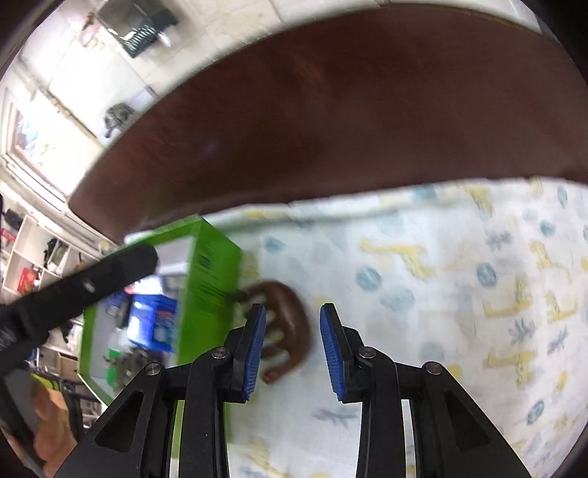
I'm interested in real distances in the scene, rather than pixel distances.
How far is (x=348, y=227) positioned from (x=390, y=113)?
0.107 m

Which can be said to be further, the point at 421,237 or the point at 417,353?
the point at 421,237

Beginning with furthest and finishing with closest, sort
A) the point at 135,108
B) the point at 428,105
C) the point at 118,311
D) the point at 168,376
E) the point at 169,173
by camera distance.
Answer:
the point at 135,108 → the point at 118,311 → the point at 169,173 → the point at 428,105 → the point at 168,376

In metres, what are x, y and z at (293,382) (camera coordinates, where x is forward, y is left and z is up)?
(0.159, -0.001, -0.104)

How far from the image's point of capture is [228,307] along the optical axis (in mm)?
202

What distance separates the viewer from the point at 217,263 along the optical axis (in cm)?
19.6

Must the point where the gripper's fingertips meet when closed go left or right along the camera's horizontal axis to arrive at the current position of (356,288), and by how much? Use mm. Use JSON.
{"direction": "right", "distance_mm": 50}

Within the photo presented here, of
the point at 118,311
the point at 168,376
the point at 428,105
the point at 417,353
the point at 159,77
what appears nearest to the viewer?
the point at 168,376

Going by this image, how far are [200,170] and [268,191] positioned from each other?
6.5cm

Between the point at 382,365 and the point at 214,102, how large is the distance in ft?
0.553

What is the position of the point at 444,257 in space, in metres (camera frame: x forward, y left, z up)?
(0.153, -0.122, -0.005)

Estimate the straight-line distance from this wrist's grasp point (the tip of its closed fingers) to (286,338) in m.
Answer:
0.046

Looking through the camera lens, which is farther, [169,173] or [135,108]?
[135,108]

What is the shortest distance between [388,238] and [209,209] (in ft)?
0.600

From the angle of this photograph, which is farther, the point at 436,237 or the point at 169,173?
the point at 169,173

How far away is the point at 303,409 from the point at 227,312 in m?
0.110

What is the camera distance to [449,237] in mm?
156

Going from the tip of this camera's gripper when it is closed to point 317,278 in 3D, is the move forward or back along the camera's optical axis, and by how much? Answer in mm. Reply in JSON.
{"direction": "forward", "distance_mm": 62}

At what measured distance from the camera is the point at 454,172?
5.54 inches

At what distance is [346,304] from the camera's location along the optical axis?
17.1 centimetres

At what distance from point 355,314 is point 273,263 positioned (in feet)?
0.298

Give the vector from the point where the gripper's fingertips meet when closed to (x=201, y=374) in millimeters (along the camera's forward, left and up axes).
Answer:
(-68, 30, -3)

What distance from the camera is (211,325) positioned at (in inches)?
6.86

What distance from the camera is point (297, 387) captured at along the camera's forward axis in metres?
0.156

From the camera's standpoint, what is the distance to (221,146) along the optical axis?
155 millimetres

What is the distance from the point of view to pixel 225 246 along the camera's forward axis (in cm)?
21.1

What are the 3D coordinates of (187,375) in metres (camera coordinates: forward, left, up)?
(0.065, 0.037, -0.043)
